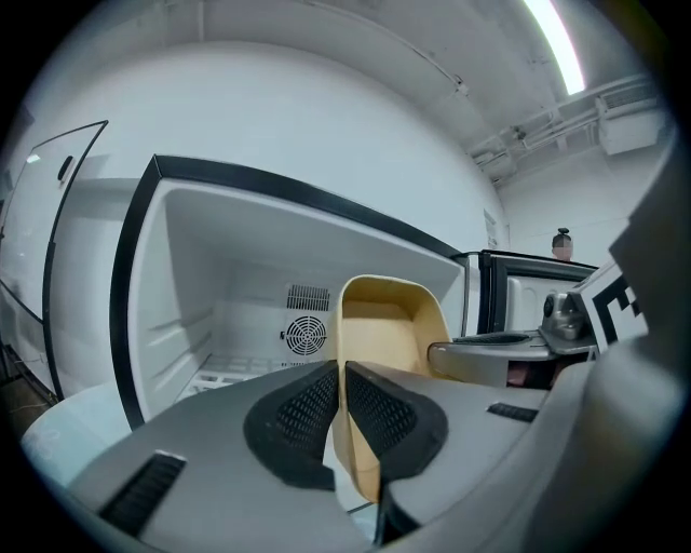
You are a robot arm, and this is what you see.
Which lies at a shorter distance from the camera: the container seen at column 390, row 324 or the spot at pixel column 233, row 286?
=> The container seen at column 390, row 324 is the nearer one.
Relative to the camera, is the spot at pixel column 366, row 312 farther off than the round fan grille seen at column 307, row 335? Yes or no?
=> no
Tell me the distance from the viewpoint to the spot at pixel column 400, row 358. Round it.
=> Approximately 15 cm.
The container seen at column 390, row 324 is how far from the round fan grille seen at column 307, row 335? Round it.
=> 21 cm
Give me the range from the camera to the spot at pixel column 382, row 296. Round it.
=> It's about 15 cm away.
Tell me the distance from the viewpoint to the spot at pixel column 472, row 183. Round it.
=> I'd say 134 cm.
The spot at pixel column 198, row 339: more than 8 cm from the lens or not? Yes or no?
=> yes
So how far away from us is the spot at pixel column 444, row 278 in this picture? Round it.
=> Somewhere near 25 cm.
